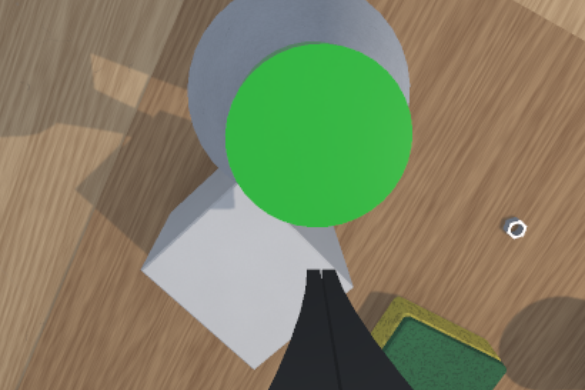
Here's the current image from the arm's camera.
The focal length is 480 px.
(1) Along the approach direction, how far must the gripper still advance to reach the box near (240, 267)? Tell me briefly.
Solution: Approximately 45 millimetres.
(2) Report fingertip-to-bottle near (303, 102) range. Tell me briefly.
Solution: 85 millimetres from the fingertips.
(3) Do we move right or left to line up with the box near (240, 267)? Answer in a sentence.
Solution: Pretty sure it's left.
(4) Relative to the gripper, is the nut near (518, 230) on the left? (Y/N)
Solution: N.
(5) How far forward along the tool axis does the nut near (518, 230) sit relative to the gripper's fingertips? Tell me briefly.
Solution: About 112 millimetres along the axis.
